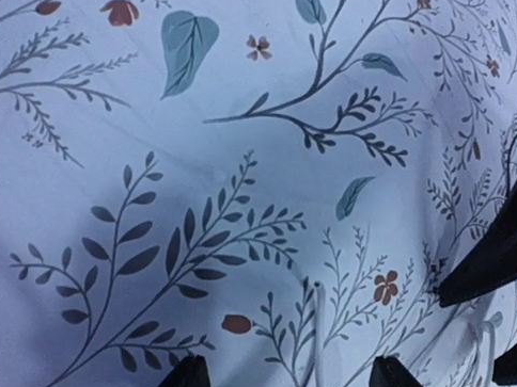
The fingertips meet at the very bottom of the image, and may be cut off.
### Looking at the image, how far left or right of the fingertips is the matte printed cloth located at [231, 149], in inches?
0.7 in to the left

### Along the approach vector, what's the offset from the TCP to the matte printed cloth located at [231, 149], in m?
~0.044 m

